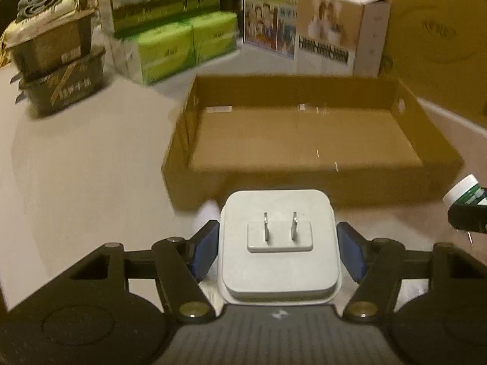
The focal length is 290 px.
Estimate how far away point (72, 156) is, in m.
0.36
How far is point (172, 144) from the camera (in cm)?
28.8
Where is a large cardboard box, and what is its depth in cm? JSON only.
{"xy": [361, 141], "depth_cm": 41.5}
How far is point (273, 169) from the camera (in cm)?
26.4
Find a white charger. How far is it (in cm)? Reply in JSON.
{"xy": [277, 239], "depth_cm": 12.4}
